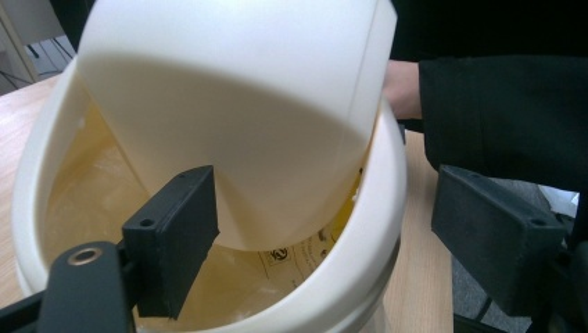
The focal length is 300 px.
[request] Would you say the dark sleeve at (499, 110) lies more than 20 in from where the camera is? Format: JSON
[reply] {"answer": false}
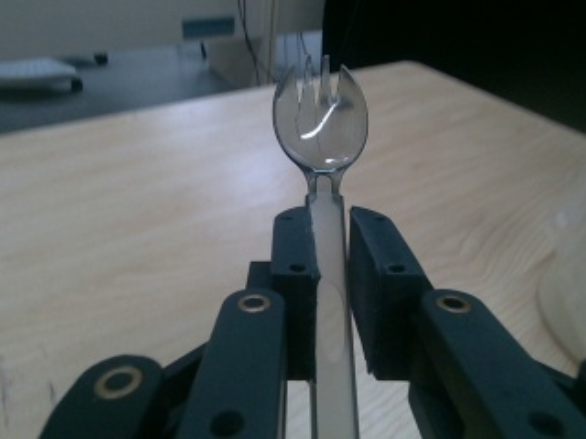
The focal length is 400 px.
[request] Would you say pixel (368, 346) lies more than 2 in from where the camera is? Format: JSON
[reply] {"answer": true}
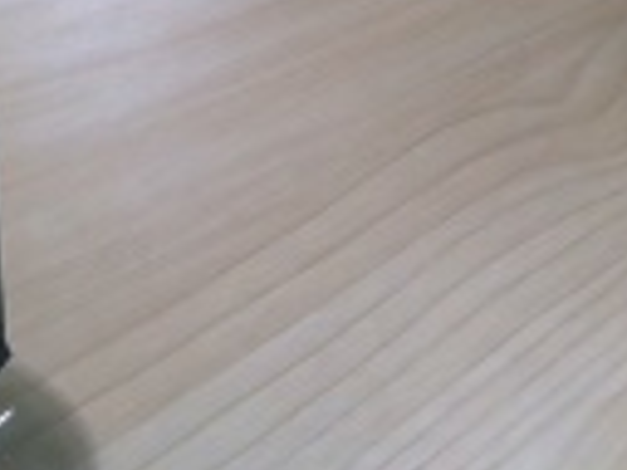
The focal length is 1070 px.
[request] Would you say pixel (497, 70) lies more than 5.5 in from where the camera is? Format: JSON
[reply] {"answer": true}
